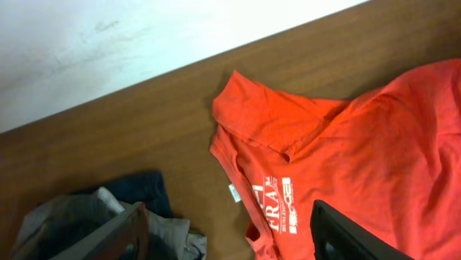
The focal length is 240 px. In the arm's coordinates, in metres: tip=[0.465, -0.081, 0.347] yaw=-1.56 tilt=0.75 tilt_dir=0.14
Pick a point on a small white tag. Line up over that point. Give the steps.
Small white tag: pixel (238, 198)
Going straight down, the gripper lands at: (251, 201)
Offset right in the image ≈ -0.026 m
Offset up in the image ≈ 0.005 m
Image right, in the arm's axes = (cos(yaw), sin(yaw)) = (cos(-1.56), sin(-1.56)) = (0.011, -1.000)
Image up, in the arm's axes = (-sin(yaw), cos(yaw)) = (1.000, 0.011)
Move = offset right * image right + offset up * image up = -0.026 * (0.011, -1.000) + 0.005 * (1.000, 0.011) = (0.005, 0.026) m
New position = tip + move = (0.465, -0.081) + (0.005, 0.026) = (0.470, -0.055) m
Distance to move = sqrt(0.005^2 + 0.026^2) = 0.026 m
Already lined up (within 0.02 m)? 0.026 >= 0.02, so no
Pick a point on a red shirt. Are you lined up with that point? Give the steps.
Red shirt: pixel (362, 154)
Going straight down, the gripper lands at: (251, 201)
Offset right in the image ≈ 0.206 m
Offset up in the image ≈ 0.087 m
Image right, in the arm's axes = (cos(yaw), sin(yaw)) = (cos(-1.56), sin(-1.56)) = (0.011, -1.000)
Image up, in the arm's axes = (-sin(yaw), cos(yaw)) = (1.000, 0.011)
Move = offset right * image right + offset up * image up = 0.206 * (0.011, -1.000) + 0.087 * (1.000, 0.011) = (0.089, -0.205) m
New position = tip + move = (0.465, -0.081) + (0.089, -0.205) = (0.554, -0.286) m
Distance to move = sqrt(0.089^2 + (-0.205)^2) = 0.223 m
Lined up (within 0.02 m)? 0.223 >= 0.02, so no
